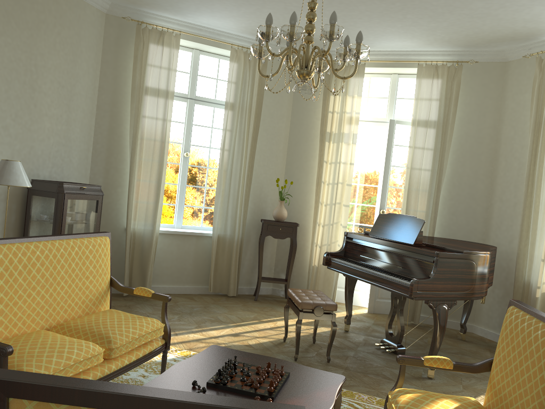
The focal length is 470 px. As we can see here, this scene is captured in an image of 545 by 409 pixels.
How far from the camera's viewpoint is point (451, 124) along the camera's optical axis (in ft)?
19.9

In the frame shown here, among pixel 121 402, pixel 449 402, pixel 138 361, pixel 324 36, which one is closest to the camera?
pixel 121 402

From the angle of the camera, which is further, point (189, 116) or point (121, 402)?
point (189, 116)

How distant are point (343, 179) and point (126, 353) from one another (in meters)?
4.28

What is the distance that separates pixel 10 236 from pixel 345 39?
3.97m

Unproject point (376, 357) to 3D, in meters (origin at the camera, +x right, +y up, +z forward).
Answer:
(1.04, -1.52, 4.71)

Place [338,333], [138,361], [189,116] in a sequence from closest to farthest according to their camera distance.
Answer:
[138,361] → [338,333] → [189,116]

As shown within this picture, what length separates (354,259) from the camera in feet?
17.2

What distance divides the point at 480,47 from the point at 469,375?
12.9 feet

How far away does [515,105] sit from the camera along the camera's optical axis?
5.83m

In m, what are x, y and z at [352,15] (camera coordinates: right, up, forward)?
(0.90, 2.13, 5.34)

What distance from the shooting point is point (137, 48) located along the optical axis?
5.85 metres

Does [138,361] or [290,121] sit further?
[290,121]

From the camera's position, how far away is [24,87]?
4859 millimetres

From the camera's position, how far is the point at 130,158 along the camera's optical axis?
5917 mm

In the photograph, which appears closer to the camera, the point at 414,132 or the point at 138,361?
the point at 138,361

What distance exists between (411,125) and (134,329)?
4.60 meters

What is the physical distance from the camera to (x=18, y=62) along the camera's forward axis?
15.6ft

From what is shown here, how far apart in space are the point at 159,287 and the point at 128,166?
166 centimetres

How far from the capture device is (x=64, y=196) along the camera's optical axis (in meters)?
4.81

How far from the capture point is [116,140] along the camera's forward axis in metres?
5.99

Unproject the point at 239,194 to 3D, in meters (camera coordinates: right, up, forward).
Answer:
(-0.46, 0.14, 6.50)

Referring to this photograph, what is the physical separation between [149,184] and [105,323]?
3.19 metres
